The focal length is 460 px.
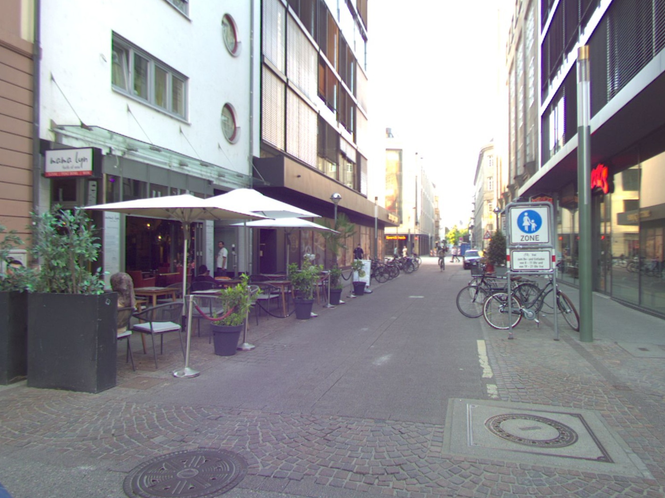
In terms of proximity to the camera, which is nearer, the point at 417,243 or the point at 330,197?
the point at 330,197

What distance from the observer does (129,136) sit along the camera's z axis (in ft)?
29.5

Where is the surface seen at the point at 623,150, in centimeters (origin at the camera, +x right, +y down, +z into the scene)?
(733, -242, 1151)

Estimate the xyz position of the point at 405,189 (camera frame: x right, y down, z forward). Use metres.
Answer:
(11.32, -8.98, 71.45)

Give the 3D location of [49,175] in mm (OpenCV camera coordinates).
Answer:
(-5024, -1261, 8284)

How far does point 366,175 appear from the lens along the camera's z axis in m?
36.2

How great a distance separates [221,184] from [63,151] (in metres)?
6.50

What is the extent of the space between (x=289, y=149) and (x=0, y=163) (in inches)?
508

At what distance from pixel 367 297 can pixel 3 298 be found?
1114 cm

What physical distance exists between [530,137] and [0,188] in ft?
89.1

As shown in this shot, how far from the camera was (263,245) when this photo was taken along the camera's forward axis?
61.5 feet

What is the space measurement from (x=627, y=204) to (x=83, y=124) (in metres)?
12.0

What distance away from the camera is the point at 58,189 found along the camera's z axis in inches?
440

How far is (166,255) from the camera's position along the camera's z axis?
17.0 metres

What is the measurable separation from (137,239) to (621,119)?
1503cm

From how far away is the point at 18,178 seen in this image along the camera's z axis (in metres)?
7.89

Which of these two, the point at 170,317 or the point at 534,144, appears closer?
the point at 170,317

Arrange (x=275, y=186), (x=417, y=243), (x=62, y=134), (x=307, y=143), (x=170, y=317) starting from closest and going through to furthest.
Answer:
(x=62, y=134) → (x=170, y=317) → (x=275, y=186) → (x=307, y=143) → (x=417, y=243)

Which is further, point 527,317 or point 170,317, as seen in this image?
point 170,317

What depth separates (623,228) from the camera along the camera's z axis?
37.9 ft

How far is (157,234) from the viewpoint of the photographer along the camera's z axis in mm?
14070

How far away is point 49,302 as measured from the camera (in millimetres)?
4930

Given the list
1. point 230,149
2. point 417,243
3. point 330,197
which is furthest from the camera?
point 417,243
